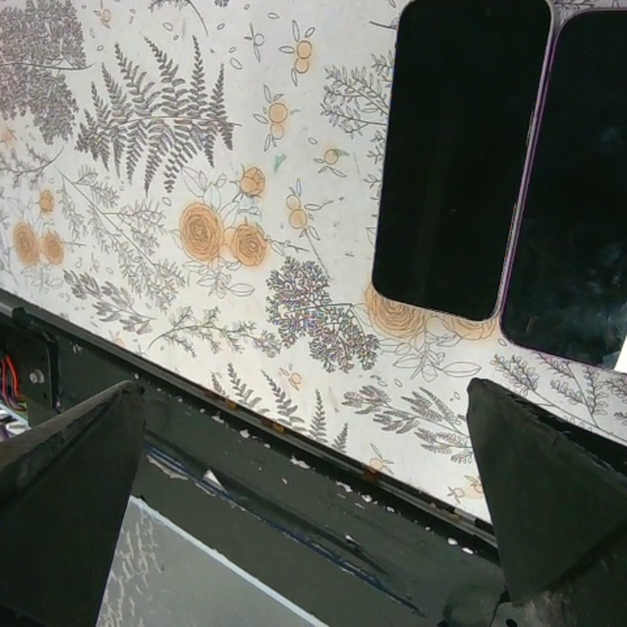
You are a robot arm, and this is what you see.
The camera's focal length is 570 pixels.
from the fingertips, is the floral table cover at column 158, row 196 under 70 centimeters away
Yes

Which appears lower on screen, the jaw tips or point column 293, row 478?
Point column 293, row 478

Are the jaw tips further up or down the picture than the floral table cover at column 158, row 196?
Down

